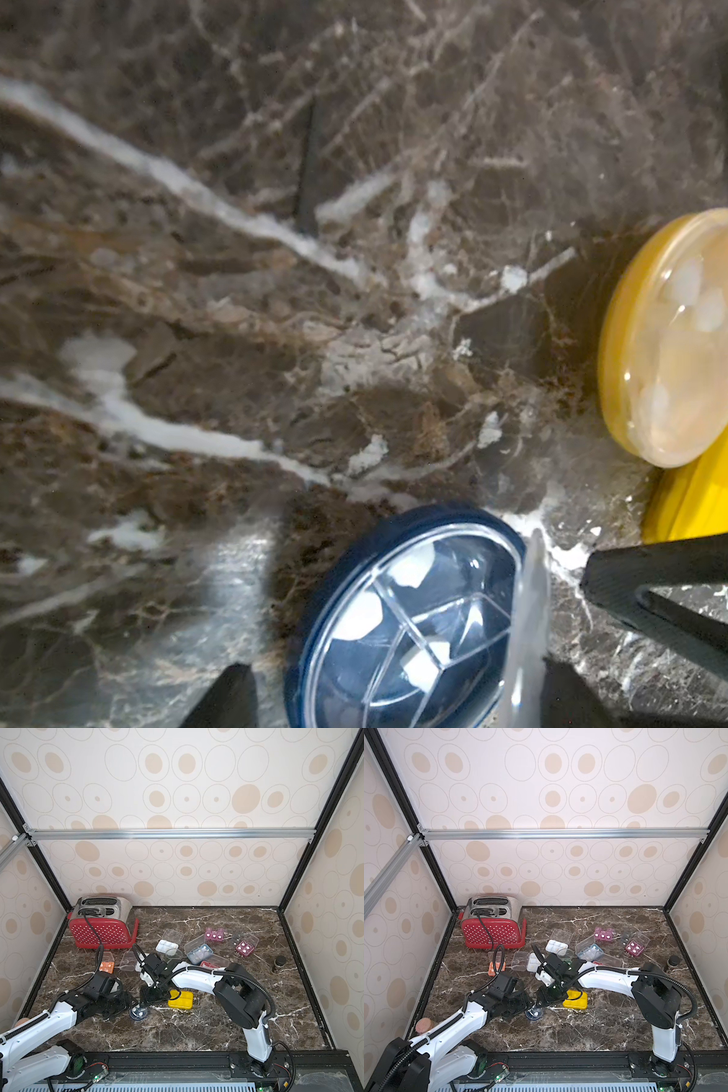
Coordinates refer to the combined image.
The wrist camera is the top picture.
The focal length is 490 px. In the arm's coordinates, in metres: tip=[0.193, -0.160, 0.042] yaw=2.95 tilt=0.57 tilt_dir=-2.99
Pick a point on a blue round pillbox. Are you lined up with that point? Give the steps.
Blue round pillbox: pixel (405, 645)
Spot straight below the gripper: (349, 629)
Offset right in the image: about 0.020 m
Offset up in the image: about -0.018 m
Image right, in the arm's axes = (cos(yaw), sin(yaw)) = (cos(2.95), sin(2.95)) = (-0.982, 0.190)
Image up, in the arm's axes = (-sin(yaw), cos(yaw)) = (-0.190, -0.982)
Move = offset right * image right + offset up * image up = 0.020 * (-0.982, 0.190) + (-0.018) * (-0.190, -0.982) = (-0.016, 0.021) m
Goal = tip + move = (0.193, -0.160) + (-0.016, 0.021) = (0.177, -0.139) m
Length of the move = sqrt((-0.016)^2 + 0.021^2) = 0.026 m
Lined up (within 0.02 m)? 0.026 >= 0.02, so no
